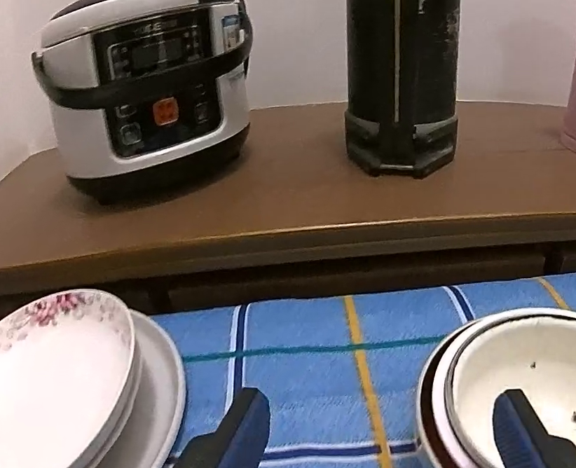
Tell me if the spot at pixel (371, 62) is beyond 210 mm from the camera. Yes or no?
yes
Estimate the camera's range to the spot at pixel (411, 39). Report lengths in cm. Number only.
31.5
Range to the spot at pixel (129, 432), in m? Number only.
0.226
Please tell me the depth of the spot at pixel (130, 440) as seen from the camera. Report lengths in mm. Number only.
221
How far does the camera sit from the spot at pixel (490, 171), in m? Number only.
0.386
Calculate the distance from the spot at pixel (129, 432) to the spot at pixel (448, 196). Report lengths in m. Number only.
0.300
